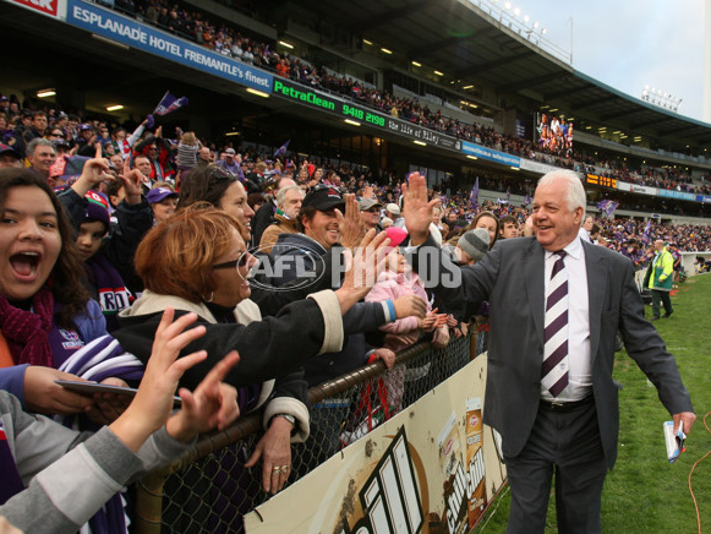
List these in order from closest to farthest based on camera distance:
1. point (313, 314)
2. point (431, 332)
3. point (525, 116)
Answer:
point (313, 314), point (431, 332), point (525, 116)

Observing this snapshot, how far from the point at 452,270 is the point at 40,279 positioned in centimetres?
191

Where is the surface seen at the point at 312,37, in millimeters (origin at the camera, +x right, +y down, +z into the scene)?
(-2430, -12999, 26558)

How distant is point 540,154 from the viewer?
3996 centimetres

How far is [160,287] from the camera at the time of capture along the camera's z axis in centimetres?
161

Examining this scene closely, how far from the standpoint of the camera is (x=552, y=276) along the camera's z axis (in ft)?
8.83

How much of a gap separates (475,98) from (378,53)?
1138 cm

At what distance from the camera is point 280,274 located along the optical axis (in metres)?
2.47

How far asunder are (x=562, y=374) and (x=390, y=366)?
96cm

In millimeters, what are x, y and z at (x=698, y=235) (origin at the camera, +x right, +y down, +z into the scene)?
(33757, -3071, 46533)

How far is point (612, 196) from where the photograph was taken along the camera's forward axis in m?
50.3

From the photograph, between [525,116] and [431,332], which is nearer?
[431,332]

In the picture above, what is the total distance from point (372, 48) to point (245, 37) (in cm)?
1117

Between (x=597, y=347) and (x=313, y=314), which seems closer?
(x=313, y=314)

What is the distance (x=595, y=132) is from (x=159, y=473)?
59396 millimetres

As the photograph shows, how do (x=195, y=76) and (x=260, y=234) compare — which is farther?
(x=195, y=76)

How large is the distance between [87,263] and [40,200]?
1.07 meters

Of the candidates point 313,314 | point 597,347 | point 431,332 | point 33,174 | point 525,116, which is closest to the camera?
point 313,314

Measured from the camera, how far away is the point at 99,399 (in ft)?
4.13

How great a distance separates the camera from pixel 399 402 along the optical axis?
2727 mm

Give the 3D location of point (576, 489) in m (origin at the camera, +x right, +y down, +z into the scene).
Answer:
(1.20, 1.21, 2.56)

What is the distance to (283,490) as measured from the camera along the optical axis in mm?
1591

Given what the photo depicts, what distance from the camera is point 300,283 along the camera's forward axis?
7.34 feet
